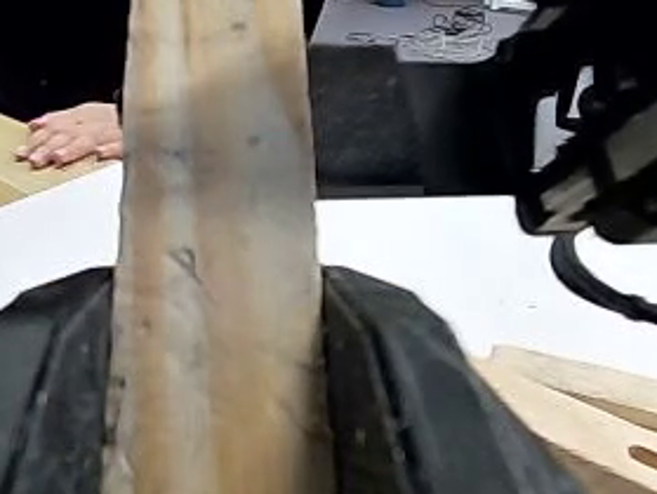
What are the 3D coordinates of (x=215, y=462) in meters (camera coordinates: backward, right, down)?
(-0.083, -0.013, 0.025)

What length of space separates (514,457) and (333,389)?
27mm

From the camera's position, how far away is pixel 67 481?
0.07 meters

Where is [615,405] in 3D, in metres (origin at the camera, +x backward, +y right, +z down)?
(-0.368, 0.131, 0.074)

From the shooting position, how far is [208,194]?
9.5cm

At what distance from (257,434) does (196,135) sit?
42 millimetres

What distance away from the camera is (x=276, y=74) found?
10.6 centimetres

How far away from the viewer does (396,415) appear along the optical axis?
0.07 metres

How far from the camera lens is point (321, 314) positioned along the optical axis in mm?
92

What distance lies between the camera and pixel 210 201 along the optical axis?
0.312 feet

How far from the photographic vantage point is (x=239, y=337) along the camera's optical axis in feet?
0.29

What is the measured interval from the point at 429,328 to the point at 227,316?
0.03m

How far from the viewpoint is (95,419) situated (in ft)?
0.26

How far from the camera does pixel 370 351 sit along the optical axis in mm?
76

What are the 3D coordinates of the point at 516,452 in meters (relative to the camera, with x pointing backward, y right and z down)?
(-0.065, 0.016, 0.017)

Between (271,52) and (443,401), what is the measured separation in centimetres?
6.1

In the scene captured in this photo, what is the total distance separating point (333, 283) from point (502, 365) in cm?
29.3
